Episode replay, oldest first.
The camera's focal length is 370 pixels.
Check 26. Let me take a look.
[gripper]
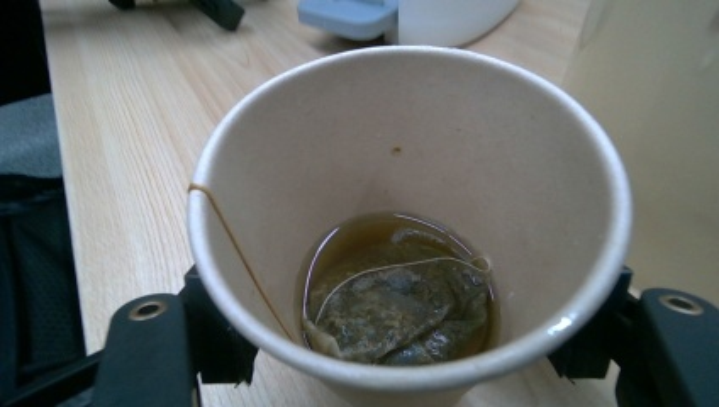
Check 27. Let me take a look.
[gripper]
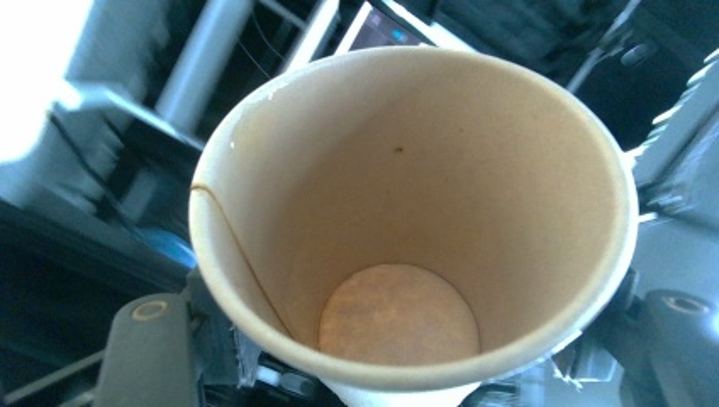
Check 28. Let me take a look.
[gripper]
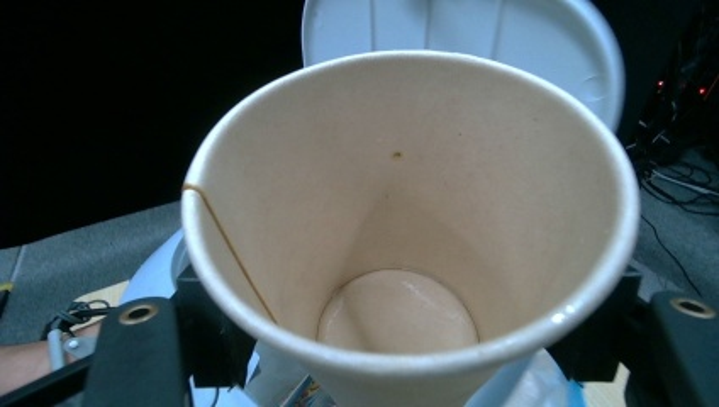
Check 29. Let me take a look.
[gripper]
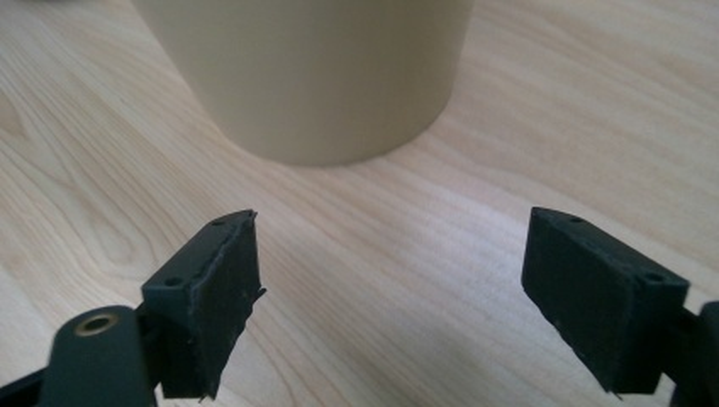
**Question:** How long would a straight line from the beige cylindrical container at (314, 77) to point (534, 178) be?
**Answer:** The 3D distance between the beige cylindrical container at (314, 77) and point (534, 178) comes to 10.3 centimeters.

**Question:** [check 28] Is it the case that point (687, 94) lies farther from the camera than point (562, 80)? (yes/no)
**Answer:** Yes.

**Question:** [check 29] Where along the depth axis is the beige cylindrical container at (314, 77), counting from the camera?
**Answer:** From the lens, the beige cylindrical container at (314, 77) is about 12.3 centimeters away.

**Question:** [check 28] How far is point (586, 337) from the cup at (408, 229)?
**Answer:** The direct distance between point (586, 337) and the cup at (408, 229) works out to 7.1 centimeters.

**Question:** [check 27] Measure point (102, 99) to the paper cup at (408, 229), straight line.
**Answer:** The actual distance between point (102, 99) and the paper cup at (408, 229) is close to 209.3 centimeters.

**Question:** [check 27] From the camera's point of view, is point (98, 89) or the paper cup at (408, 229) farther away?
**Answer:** Between the paper cup at (408, 229) and point (98, 89), the greater distance from the camera belongs to point (98, 89).

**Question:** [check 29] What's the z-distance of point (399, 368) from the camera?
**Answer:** The camera is separated from point (399, 368) by 12.5 centimeters.

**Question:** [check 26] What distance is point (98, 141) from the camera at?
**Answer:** Point (98, 141) lies at roughly 21.4 centimeters from the camera.

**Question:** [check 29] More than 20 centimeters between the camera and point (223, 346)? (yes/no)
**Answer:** No.

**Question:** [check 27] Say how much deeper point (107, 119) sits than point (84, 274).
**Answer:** The extra depth of point (107, 119) over point (84, 274) is 67.7 centimeters.

